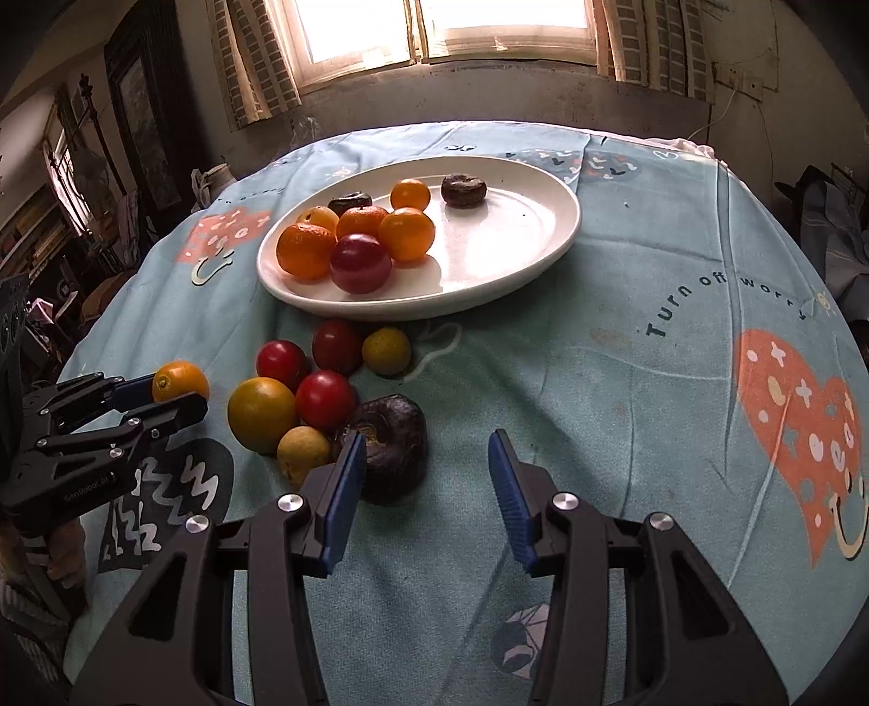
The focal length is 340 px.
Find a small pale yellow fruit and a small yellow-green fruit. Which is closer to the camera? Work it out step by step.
Small pale yellow fruit: pixel (303, 452), depth: about 13.4 cm
Small yellow-green fruit: pixel (386, 351), depth: about 16.9 cm
Depths: 13.4 < 16.9
Closer to the camera: small pale yellow fruit
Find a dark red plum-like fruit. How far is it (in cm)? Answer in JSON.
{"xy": [360, 262], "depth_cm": 19.4}
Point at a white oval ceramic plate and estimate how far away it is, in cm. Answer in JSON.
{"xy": [505, 245], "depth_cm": 23.4}
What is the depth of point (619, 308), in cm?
17.7
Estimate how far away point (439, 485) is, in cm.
13.5
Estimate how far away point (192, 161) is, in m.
1.075
